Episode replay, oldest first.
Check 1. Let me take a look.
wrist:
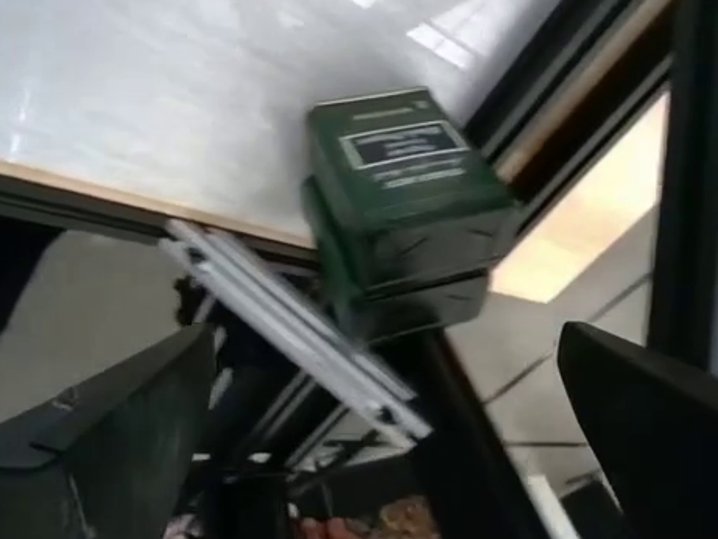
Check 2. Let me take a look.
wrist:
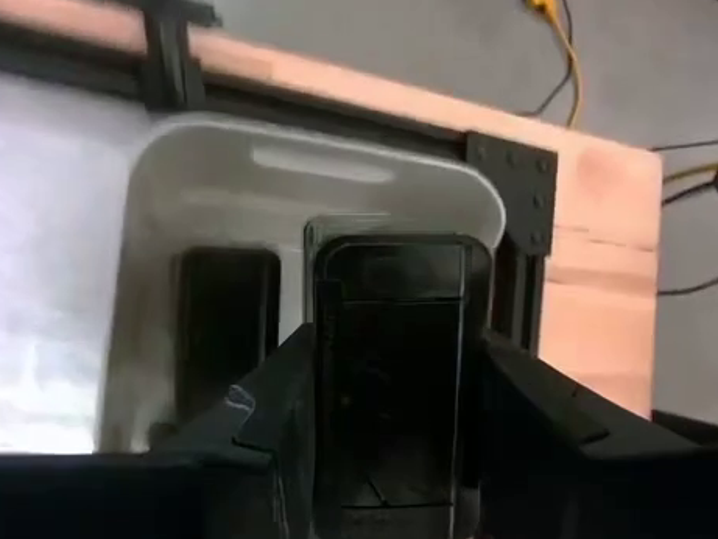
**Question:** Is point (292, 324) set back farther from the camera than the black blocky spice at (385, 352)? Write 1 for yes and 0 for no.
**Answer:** 1

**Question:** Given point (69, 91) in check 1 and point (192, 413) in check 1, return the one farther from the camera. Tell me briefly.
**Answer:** My answer is point (69, 91) in check 1.

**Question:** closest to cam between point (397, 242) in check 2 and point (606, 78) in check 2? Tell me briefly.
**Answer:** Point (397, 242) in check 2 is closer.

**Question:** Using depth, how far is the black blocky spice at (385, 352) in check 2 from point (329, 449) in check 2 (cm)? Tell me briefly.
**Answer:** My estimate is 1.9 centimetres.

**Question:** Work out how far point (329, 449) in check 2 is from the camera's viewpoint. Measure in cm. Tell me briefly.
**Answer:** The depth is 8.7 centimetres.

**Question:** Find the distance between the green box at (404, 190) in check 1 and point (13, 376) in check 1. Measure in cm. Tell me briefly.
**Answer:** About 25.7 centimetres, straight-line.

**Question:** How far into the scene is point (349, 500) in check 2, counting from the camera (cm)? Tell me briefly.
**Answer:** Depth: 8.9 centimetres.

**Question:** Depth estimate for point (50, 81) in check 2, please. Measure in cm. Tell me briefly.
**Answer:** About 21.9 centimetres.

